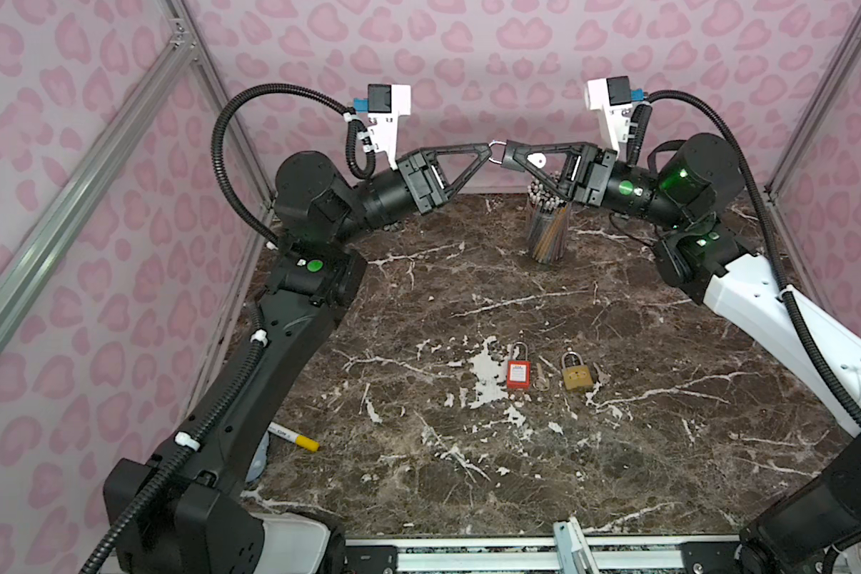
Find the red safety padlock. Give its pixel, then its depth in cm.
(520, 374), 92.5 cm
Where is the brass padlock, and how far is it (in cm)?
(577, 375), 92.9 cm
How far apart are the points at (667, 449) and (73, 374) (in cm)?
87.3
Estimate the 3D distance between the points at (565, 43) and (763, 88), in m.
0.42
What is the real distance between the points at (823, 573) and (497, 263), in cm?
70.9
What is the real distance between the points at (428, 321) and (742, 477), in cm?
58.5
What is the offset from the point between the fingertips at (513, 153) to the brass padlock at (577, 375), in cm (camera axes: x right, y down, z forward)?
12.3, 33.5, 33.0
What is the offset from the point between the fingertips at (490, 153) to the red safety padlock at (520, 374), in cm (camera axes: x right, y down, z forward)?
4.9, 33.3, 32.1
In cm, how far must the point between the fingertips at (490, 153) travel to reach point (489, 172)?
2.2
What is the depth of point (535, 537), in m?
0.79
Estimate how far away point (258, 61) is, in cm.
101.2
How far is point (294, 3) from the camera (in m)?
0.93
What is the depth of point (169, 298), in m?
0.93
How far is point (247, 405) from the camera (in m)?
0.45
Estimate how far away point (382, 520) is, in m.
0.80
